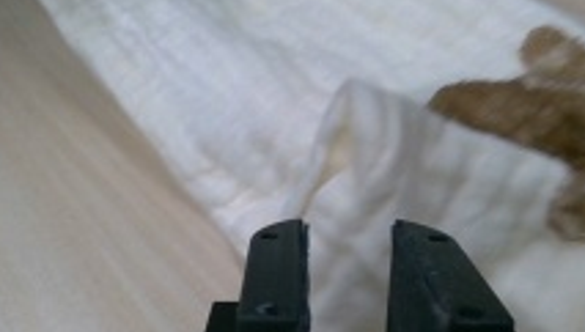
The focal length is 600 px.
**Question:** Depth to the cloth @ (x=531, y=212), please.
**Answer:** 11.5 centimetres

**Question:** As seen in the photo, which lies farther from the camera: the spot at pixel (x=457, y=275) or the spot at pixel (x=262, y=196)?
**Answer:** The spot at pixel (x=262, y=196)

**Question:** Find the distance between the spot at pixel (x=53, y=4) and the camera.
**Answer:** 22.7 centimetres

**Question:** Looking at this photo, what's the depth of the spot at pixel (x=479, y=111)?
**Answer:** 12.5 centimetres

